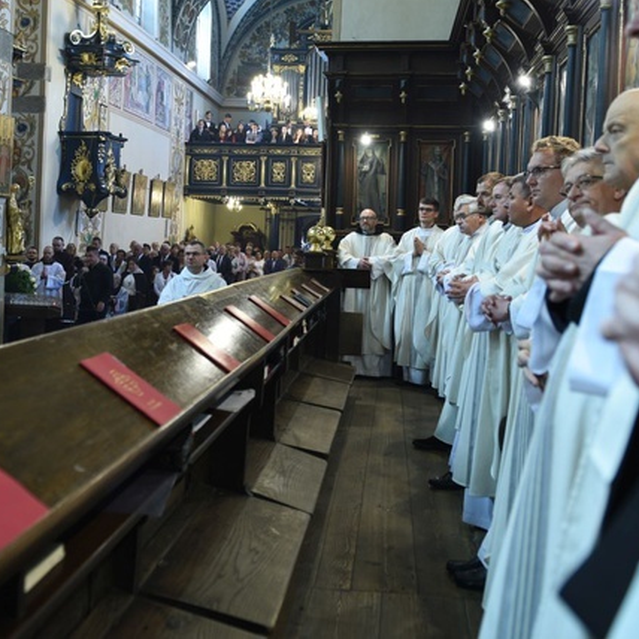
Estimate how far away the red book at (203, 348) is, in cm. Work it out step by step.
Opposite edges: (178, 324), (234, 370)
Actual size ≈ 29.5 cm
Size in the image = sqrt((234 - 178)^2 + (370 - 324)^2) = 72 px
Focal length ≈ 720 px
Distance = focal length * actual size / size in the image = 720 * 29.5 / 72 = 295.0 cm
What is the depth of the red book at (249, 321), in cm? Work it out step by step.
Opposite edges: (226, 306), (273, 340)
Actual size ≈ 30.8 cm
Size in the image = sqrt((273 - 226)^2 + (340 - 306)^2) = 58 px
Distance = focal length * actual size / size in the image = 720 * 30.8 / 58 = 382.3 cm
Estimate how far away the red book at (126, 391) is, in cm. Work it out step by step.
Opposite edges: (91, 357), (172, 419)
Actual size ≈ 29.2 cm
Size in the image = sqrt((172 - 91)^2 + (419 - 357)^2) = 102 px
Distance = focal length * actual size / size in the image = 720 * 29.2 / 102 = 206.1 cm
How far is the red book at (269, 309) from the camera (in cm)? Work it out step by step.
Opposite edges: (250, 295), (289, 325)
Actual size ≈ 31.0 cm
Size in the image = sqrt((289 - 250)^2 + (325 - 295)^2) = 49 px
Distance = focal length * actual size / size in the image = 720 * 31.0 / 49 = 455.5 cm
